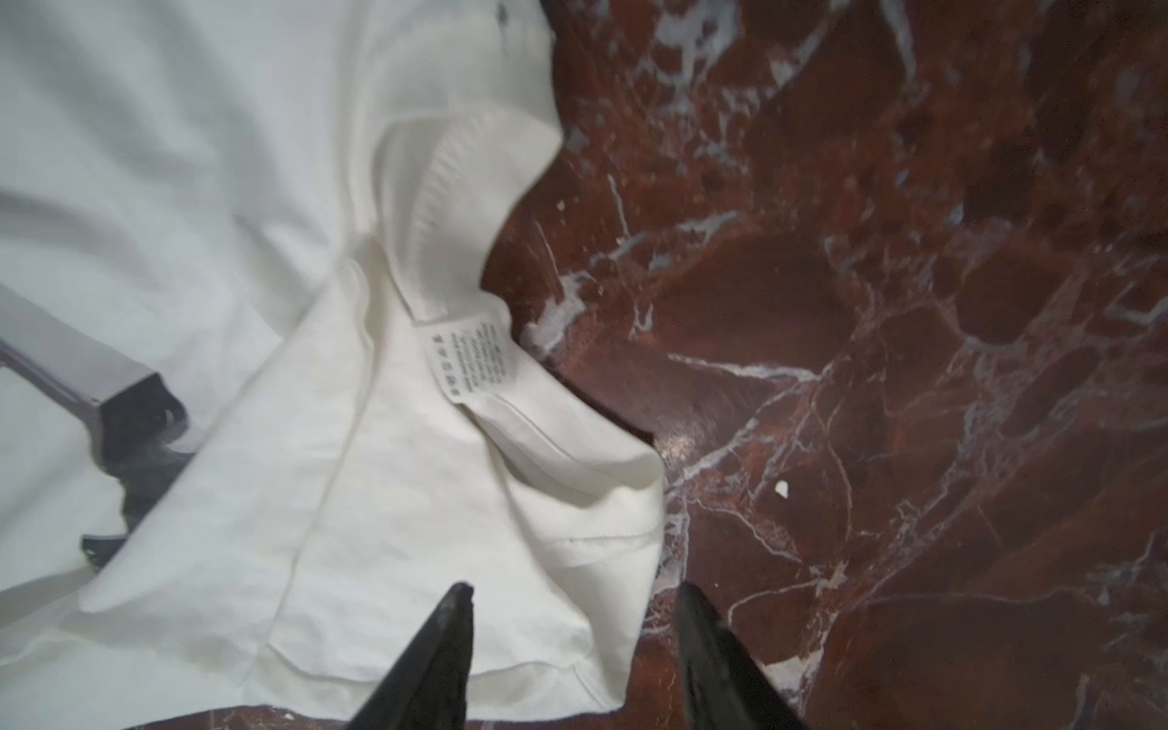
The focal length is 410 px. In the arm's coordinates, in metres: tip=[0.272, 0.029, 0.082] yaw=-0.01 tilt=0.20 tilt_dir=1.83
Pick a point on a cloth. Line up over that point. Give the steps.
Cloth: at (269, 168)
Where the gripper would land: (574, 451)
Error right in the image ≈ -0.102 m
Error up in the image ≈ 0.097 m
Image right, in the arm's axes = (cos(yaw), sin(yaw)) = (cos(-0.01), sin(-0.01)) = (1.000, -0.010)
Image up, in the arm's axes = (-sin(yaw), cos(yaw)) = (0.010, 1.000)
Move = error right × image right + error up × image up = -0.102 × (1.000, -0.010) + 0.097 × (0.010, 1.000) = (-0.101, 0.098) m
Target = tip + move = (0.272, 0.029) + (-0.101, 0.098) = (0.171, 0.127) m
Distance to move = √((-0.101)² + 0.098²) = 0.141 m
Lined up already (within 0.02 m)? 0.141 ≥ 0.02, so no
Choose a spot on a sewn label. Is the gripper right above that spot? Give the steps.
Sewn label: at (468, 343)
Where the gripper would land: (574, 451)
Error right in the image ≈ -0.033 m
Error up in the image ≈ 0.046 m
Image right, in the arm's axes = (cos(yaw), sin(yaw)) = (cos(-0.01), sin(-0.01)) = (1.000, -0.010)
Image up, in the arm's axes = (-sin(yaw), cos(yaw)) = (0.010, 1.000)
Move = error right × image right + error up × image up = -0.033 × (1.000, -0.010) + 0.046 × (0.010, 1.000) = (-0.033, 0.046) m
Target = tip + move = (0.272, 0.029) + (-0.033, 0.046) = (0.239, 0.075) m
Distance to move = √((-0.033)² + 0.046²) = 0.057 m
Lined up (within 0.02 m)? 0.057 ≥ 0.02, so no
